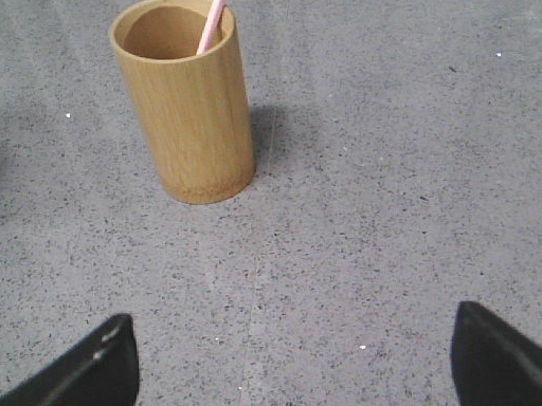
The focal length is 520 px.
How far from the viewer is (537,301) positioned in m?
0.326

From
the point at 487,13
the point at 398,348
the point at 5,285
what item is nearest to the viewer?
the point at 398,348

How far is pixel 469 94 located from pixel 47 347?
39.9cm

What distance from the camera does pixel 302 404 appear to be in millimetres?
297

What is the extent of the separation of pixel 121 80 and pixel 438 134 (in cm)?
30.9

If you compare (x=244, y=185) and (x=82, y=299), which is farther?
(x=244, y=185)

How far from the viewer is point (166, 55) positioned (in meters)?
0.381

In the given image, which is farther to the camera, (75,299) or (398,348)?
(75,299)

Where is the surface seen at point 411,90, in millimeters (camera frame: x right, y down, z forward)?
(131, -106, 481)

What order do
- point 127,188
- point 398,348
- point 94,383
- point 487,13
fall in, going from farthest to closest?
point 487,13
point 127,188
point 398,348
point 94,383

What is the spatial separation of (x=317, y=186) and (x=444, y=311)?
137 millimetres

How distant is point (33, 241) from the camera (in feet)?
1.290

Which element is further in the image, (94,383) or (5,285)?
(5,285)

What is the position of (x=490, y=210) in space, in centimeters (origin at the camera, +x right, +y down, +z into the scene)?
(16.3, 0.6, 37.8)

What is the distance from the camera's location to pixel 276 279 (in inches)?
13.91

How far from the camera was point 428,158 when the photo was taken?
42.1 cm

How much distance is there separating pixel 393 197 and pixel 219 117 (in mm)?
147

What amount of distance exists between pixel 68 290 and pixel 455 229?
0.274 meters

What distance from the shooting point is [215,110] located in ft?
1.114

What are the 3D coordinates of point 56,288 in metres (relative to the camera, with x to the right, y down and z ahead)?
(-0.146, 0.058, 0.364)

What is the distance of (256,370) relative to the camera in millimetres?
312

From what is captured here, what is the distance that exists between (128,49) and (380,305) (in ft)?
0.765

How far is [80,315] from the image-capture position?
1.141 ft
